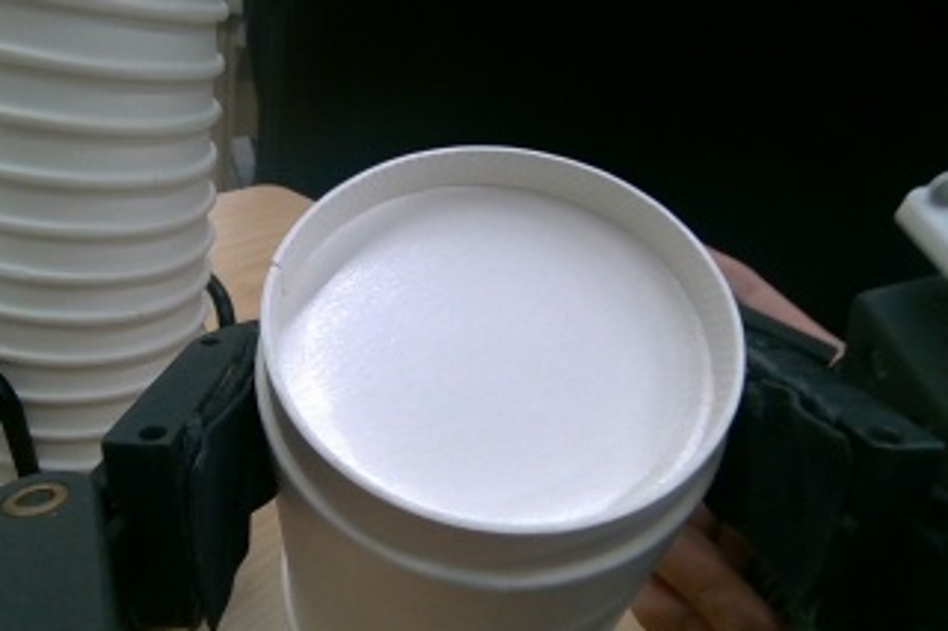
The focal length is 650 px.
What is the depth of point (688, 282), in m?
0.095
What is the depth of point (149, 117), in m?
0.171
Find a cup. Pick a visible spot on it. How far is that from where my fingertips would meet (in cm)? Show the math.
Where the fingertips would meet: at (469, 398), depth: about 11.4 cm
Cup: at (499, 362), depth: about 8.9 cm
Ahead = object depth - fingertip depth = 8.9 - 11.4 = -2.5 cm
Right of the fingertips: about 0.2 cm
Down from the fingertips: about -0.6 cm
Distance = sqrt(ahead^2 + right^2 + down^2) = sqrt((-2.5)^2 + 0.2^2 + (-0.6)^2) = 2.6 cm
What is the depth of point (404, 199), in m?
0.104
